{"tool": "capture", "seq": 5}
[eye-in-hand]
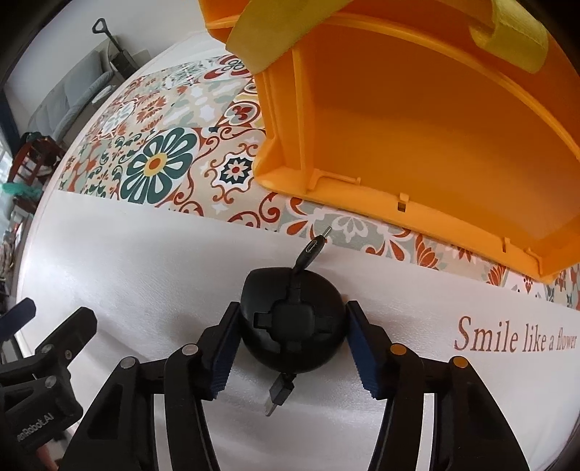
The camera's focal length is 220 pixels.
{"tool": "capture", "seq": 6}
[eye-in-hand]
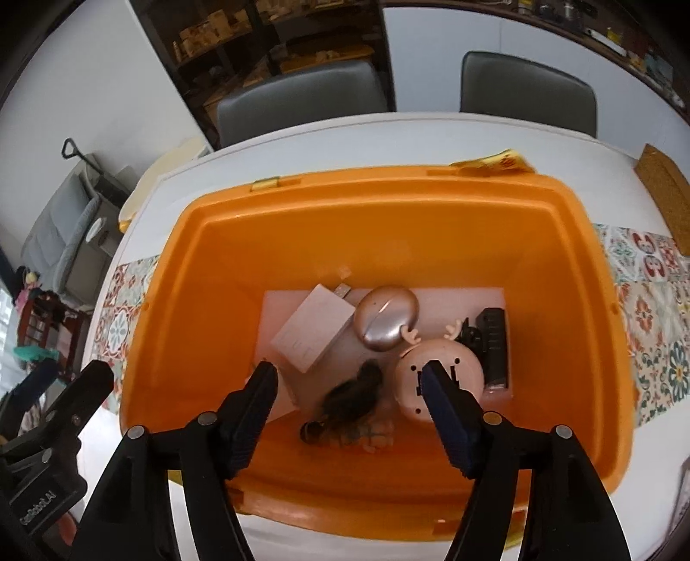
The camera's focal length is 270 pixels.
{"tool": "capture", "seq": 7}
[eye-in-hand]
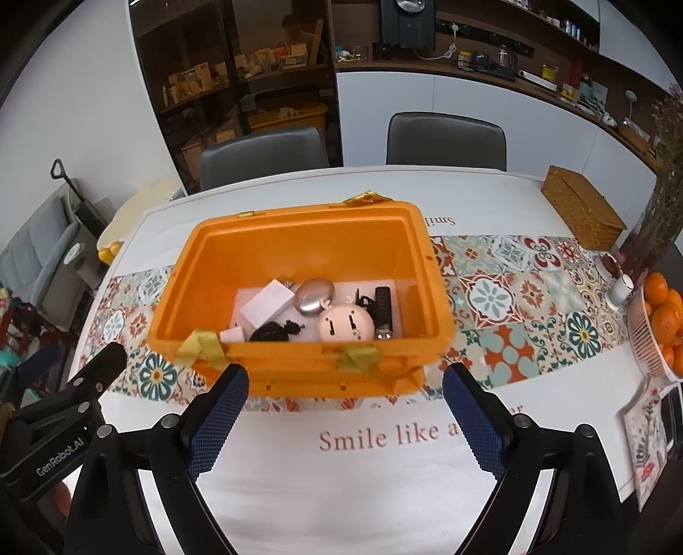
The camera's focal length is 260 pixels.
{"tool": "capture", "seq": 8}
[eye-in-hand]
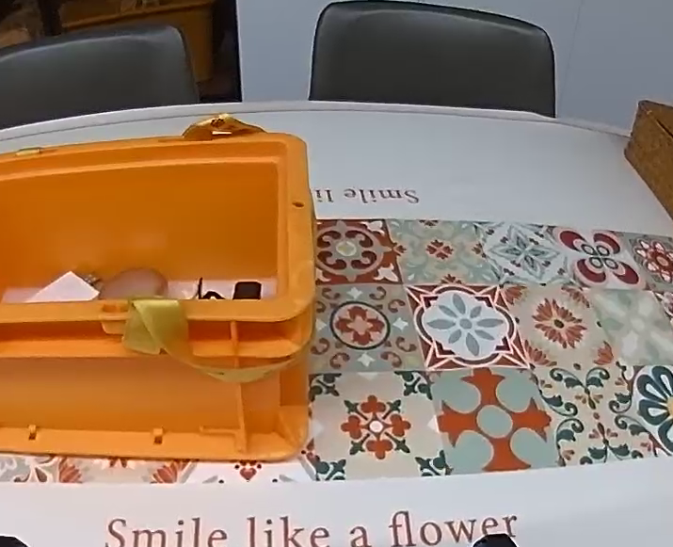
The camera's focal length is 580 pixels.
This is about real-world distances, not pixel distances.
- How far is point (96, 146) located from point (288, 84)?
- 897 millimeters
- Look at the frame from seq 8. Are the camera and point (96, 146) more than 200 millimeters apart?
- yep
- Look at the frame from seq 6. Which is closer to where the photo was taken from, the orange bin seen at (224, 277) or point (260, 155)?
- the orange bin seen at (224, 277)
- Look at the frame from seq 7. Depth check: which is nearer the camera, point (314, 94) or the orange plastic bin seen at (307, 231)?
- the orange plastic bin seen at (307, 231)
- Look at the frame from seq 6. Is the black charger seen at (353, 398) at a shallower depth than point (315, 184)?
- nope
